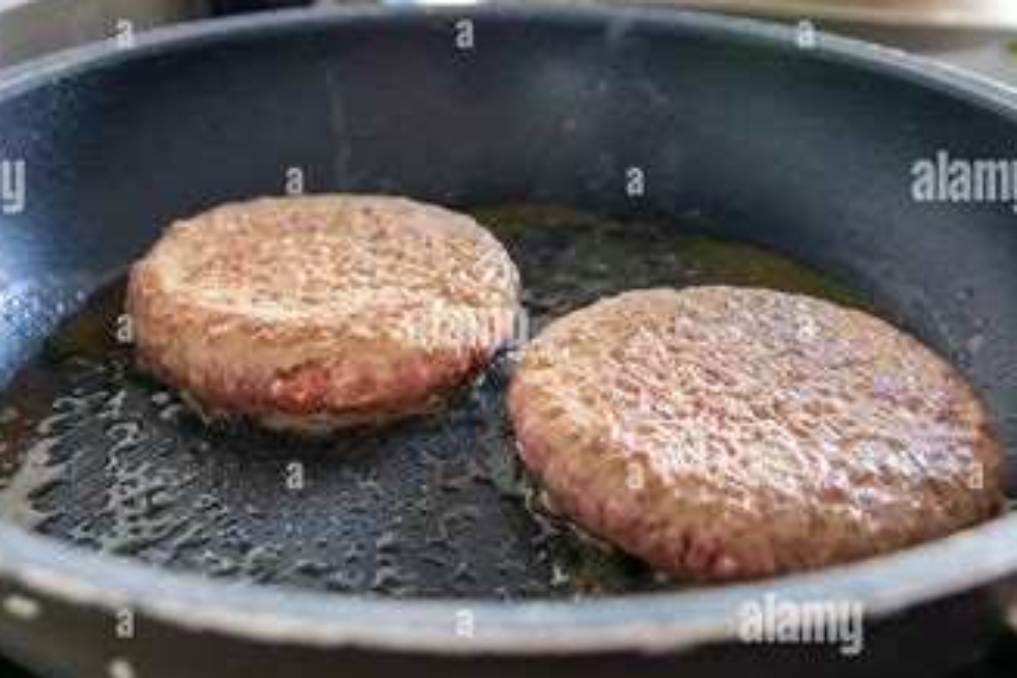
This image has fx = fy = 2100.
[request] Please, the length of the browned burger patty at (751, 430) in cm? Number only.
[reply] 10.3
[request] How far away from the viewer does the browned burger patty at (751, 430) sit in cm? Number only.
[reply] 43.6
